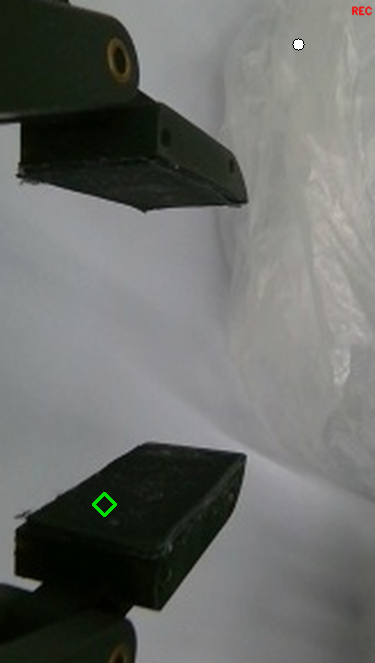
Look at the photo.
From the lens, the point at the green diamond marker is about 0.088 m away.
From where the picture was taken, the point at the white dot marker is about 0.168 m away.
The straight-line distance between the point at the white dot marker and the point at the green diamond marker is 0.165 m.
